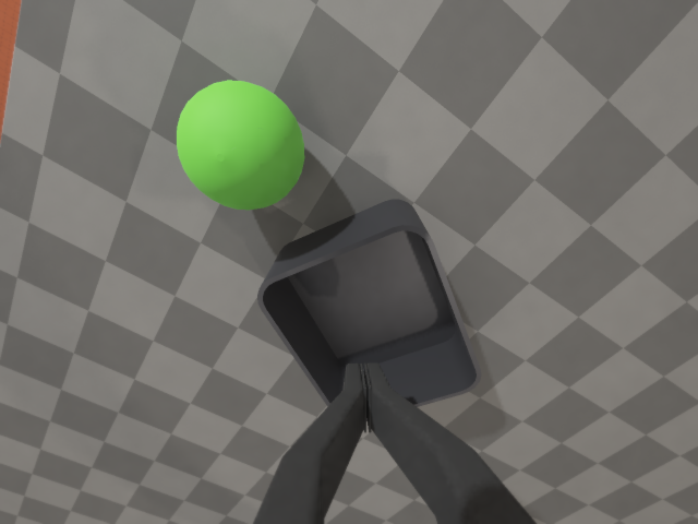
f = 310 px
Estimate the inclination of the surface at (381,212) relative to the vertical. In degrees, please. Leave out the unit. 0
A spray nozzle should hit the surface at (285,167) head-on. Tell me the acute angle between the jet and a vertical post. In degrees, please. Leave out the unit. 56
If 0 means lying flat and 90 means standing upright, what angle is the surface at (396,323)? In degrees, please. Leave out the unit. 0
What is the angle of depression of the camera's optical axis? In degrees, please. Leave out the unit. 64
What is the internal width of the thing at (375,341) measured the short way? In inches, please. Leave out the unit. 3.2
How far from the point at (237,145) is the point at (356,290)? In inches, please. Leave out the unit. 4.3
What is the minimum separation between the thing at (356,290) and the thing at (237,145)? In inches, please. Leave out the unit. 1.1
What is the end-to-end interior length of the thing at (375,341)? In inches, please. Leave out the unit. 3.9
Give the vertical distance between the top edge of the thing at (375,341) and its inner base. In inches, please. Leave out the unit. 1.6
